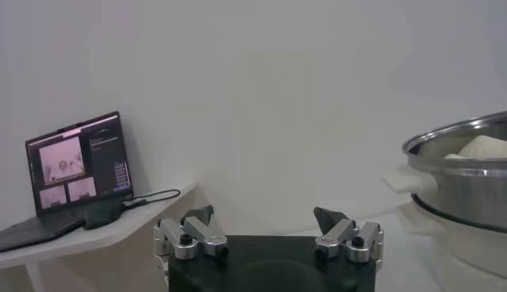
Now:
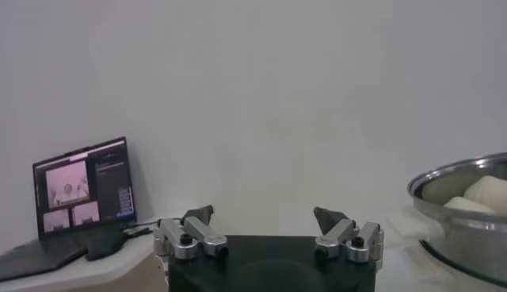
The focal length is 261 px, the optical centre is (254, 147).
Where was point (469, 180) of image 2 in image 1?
[464, 141]
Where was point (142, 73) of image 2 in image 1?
[133, 45]
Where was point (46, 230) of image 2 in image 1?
[43, 207]
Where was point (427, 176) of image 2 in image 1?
[422, 137]
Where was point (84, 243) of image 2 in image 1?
[81, 215]
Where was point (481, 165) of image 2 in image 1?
[476, 126]
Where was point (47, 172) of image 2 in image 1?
[41, 149]
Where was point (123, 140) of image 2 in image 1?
[117, 115]
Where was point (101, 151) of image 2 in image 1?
[94, 126]
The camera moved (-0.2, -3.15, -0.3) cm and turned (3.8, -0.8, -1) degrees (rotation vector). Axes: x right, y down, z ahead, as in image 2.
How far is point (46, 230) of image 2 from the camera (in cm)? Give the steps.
In image 1: (43, 207)
Lens distortion: small
Without the rotation = (43, 207) rotated by (-3.8, 0.8, 1) degrees = (44, 221)
Parallax in y = 221 - 230 = -9 px, too small to triangulate
Depth by eye ≈ 85.0 cm
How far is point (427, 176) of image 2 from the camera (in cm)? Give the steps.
In image 1: (422, 137)
Lens distortion: small
Without the rotation = (422, 137) rotated by (-3.8, 0.8, 1) degrees = (427, 157)
Parallax in y = 157 - 176 = -19 px
Pixels from centre = 157 - 147 = 10 px
Depth = (focal length * move down - pixels from centre * move ahead) / parallax = (261 * (-3.15) - 10 * (-0.3)) / (-19) = (-822.15 - (-3)) / (-19) = -819.15 / (-19) = 43.1 cm
